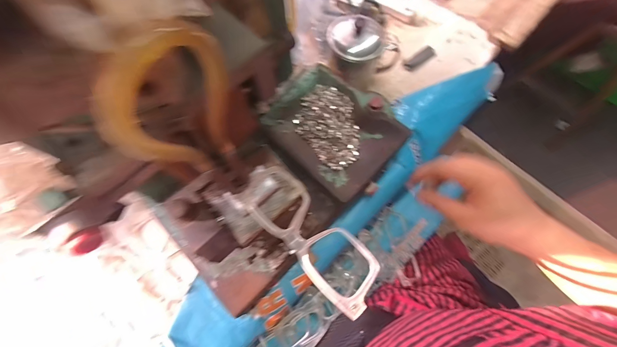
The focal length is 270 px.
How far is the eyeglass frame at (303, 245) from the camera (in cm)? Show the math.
Endpoints: (246, 197), (362, 313)
True size: about 13.5 cm
Size in the image = sqrt((362 - 246)^2 + (313 - 197)^2) = 164 px
Distance from the camera = focal length * true size / size in the image = 270 * 13.5 / 164 = 22.2 cm
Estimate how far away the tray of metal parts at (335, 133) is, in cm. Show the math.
Endpoints: (284, 84), (380, 171)
True size: about 19.3 cm
Size in the image = sqrt((380 - 284)^2 + (171 - 84)^2) = 130 px
Distance from the camera = focal length * true size / size in the image = 270 * 19.3 / 130 = 40.1 cm
